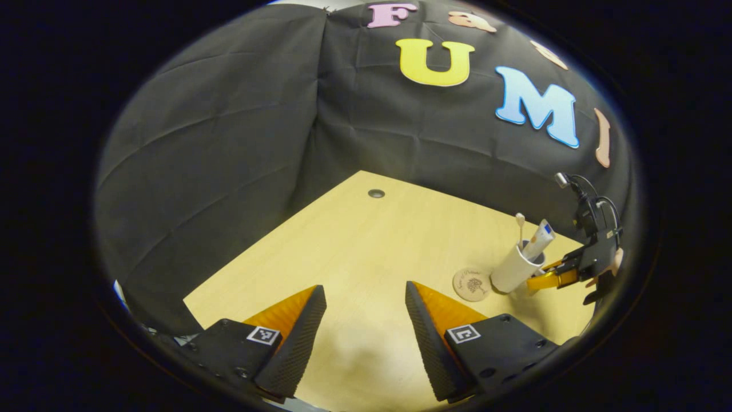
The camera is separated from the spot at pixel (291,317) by 3.5 inches.
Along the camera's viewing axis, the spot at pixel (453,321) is 3.1 inches out.
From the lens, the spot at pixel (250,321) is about 2.9 inches away.
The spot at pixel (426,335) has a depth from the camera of 3.0 inches.
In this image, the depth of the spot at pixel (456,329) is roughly 2.6 inches.
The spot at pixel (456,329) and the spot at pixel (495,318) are 1.0 inches apart.
